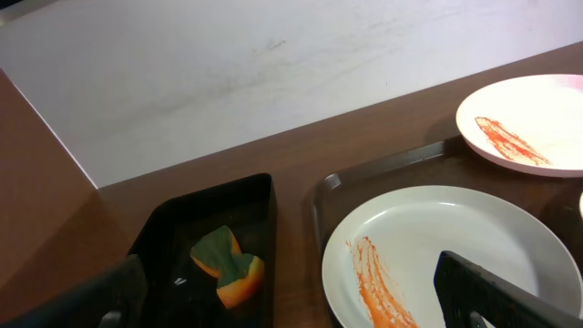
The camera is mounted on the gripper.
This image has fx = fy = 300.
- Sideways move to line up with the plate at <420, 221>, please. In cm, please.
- 13.3 cm right.
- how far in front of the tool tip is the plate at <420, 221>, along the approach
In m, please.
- 0.177 m.
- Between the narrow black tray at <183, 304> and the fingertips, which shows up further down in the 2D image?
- The narrow black tray at <183, 304>.
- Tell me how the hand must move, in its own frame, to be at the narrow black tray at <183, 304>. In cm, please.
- 11.6 cm left / 20.2 cm down / 14.6 cm forward.
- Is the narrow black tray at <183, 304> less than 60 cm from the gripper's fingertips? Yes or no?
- Yes.
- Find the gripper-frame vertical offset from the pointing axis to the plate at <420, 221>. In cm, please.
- 11.6 cm down.
